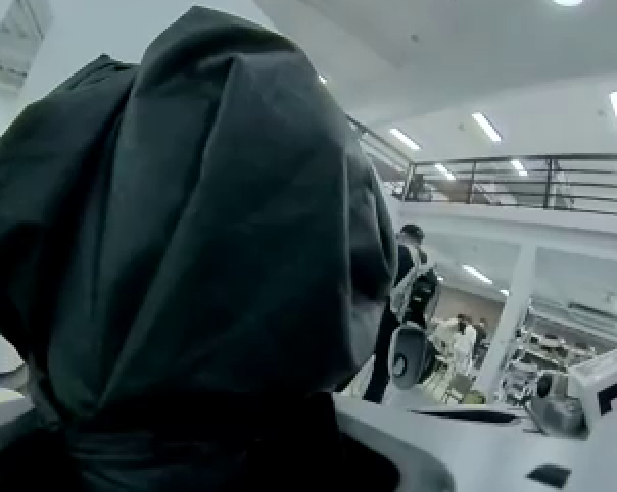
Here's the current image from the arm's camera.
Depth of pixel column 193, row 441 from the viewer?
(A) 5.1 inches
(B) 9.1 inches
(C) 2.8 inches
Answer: (C) 2.8 inches
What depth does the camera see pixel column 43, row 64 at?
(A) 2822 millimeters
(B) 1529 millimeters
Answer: (B) 1529 millimeters
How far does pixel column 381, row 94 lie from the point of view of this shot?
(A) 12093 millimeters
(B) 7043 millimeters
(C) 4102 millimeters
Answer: (B) 7043 millimeters
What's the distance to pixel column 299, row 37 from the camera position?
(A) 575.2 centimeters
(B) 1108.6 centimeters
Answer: (A) 575.2 centimeters
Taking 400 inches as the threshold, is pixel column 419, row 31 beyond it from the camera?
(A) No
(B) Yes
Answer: (A) No
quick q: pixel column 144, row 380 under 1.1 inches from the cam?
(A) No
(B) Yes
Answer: (A) No
